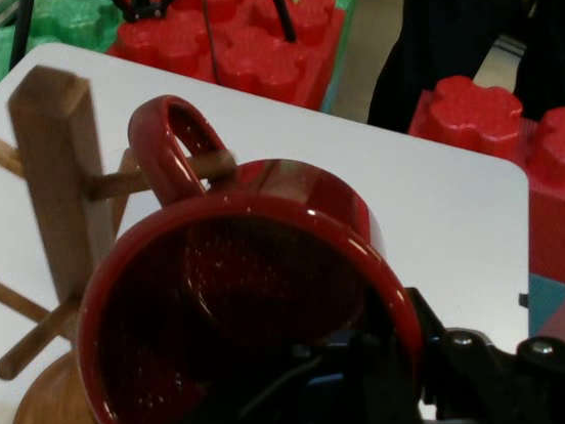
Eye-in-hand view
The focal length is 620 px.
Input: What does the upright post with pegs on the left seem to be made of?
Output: It seems to be made of wood.
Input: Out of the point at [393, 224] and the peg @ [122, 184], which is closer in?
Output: The peg @ [122, 184]
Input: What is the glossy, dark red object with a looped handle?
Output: It is a mug.
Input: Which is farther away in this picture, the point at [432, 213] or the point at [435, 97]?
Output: The point at [435, 97]
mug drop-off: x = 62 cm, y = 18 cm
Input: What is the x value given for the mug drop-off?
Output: The x value given is 62 cm.
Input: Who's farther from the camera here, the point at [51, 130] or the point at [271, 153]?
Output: The point at [271, 153]
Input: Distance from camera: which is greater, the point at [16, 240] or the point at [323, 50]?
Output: The point at [323, 50]
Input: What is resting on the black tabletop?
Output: The tabletop is actually white, and a wooden stand with pegs is on it.
